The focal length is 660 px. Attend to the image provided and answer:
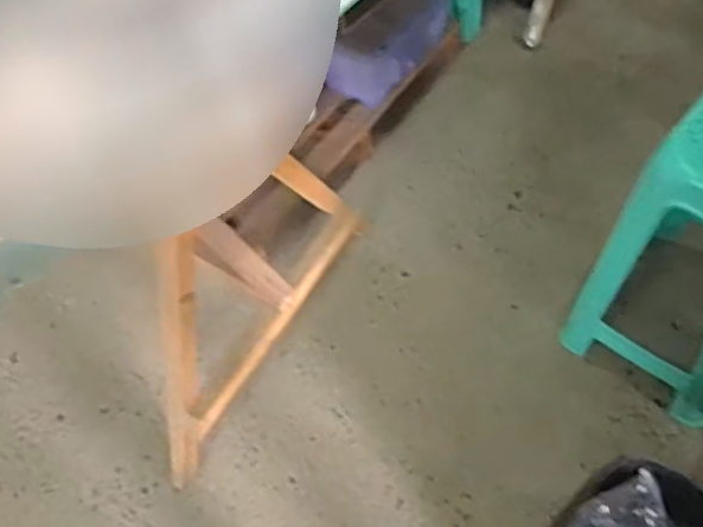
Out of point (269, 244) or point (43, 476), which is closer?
point (43, 476)

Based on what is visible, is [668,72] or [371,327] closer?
[371,327]

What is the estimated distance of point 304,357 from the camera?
158.1 centimetres

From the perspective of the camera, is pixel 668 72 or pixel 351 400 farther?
pixel 668 72

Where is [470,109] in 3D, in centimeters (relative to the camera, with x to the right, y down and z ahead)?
(36.1, -44.9, 198.1)

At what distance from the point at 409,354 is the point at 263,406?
1.180 ft

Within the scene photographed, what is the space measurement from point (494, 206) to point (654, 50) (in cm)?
76.8

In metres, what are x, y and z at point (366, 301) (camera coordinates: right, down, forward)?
(0.047, 0.099, 1.654)

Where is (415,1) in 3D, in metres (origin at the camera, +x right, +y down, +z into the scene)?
(0.181, -0.688, 1.816)

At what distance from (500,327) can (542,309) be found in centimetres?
11.1

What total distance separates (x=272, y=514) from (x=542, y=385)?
0.653 m

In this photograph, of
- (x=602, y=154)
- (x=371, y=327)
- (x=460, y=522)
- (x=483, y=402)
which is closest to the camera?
(x=460, y=522)

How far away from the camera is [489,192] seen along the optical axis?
5.894 feet

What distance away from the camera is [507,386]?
1.471 m

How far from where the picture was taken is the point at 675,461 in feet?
4.369

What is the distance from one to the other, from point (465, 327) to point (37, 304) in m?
1.090

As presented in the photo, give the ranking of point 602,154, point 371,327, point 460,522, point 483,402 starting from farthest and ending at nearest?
point 602,154 → point 371,327 → point 483,402 → point 460,522

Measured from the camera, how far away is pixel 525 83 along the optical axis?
1999 mm

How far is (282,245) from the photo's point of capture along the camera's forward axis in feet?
5.668

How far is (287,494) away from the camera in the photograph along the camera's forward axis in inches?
54.79

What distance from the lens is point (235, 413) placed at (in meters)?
1.508

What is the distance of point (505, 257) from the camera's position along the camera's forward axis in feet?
5.419

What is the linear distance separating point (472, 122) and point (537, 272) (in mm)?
563
